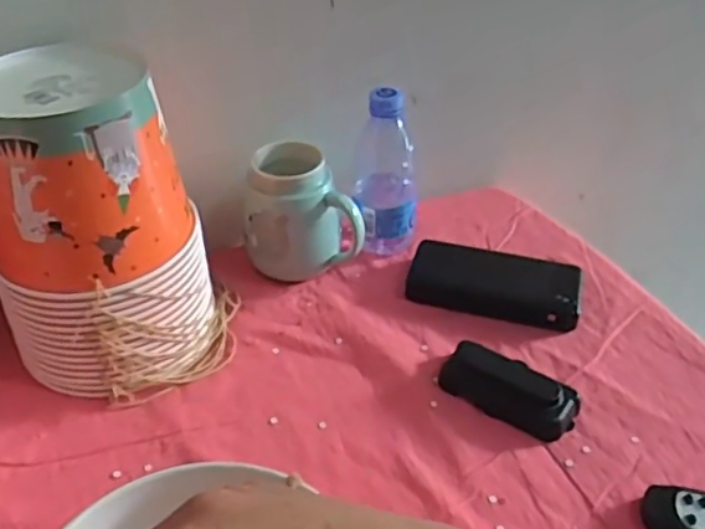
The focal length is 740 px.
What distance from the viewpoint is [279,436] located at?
0.569 m

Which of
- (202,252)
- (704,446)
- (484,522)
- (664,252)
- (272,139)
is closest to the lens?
(484,522)

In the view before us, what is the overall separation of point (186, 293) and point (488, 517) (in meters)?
0.286

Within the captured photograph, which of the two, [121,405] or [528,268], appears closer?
[121,405]

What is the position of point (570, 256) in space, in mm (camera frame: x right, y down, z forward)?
(217, -8, 741)

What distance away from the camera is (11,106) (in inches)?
20.27

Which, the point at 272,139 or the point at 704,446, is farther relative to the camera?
the point at 272,139

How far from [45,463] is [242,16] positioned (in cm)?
40.5

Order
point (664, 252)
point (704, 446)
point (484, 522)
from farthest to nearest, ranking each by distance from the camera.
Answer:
point (664, 252) > point (704, 446) > point (484, 522)

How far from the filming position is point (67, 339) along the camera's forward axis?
566mm

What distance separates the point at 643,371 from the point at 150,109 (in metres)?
0.451

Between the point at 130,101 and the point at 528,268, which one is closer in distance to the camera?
the point at 130,101

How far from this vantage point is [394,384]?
23.86 inches

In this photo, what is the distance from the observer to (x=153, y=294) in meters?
0.564

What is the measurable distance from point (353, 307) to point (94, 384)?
0.228 metres

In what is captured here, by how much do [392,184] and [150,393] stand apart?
1.029 ft

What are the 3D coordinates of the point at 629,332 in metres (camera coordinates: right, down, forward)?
(0.246, 0.060, 0.658)

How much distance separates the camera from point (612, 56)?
1.164m

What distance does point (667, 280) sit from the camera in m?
1.548

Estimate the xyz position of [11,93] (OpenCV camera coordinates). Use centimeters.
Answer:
(-23.8, -11.9, 51.9)

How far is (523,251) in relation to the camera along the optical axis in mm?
755

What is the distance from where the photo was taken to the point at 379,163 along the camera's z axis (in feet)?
2.337

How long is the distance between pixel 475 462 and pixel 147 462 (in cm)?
24.3
